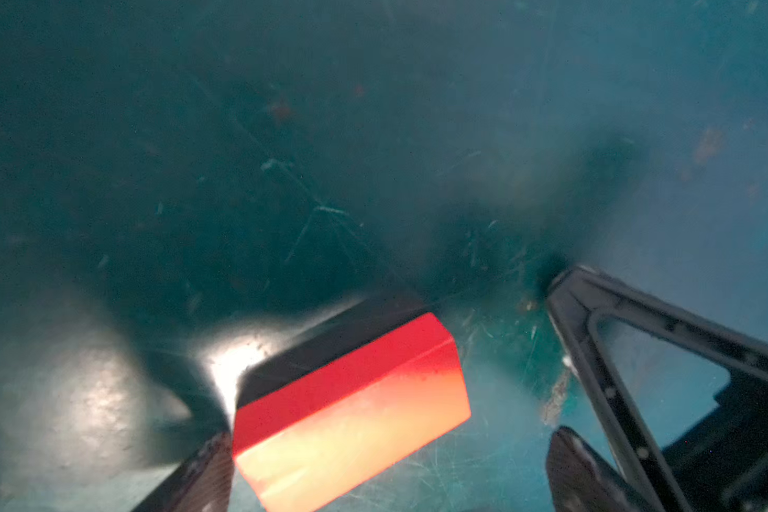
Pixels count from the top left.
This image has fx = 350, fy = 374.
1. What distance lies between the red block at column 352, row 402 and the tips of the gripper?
16 mm
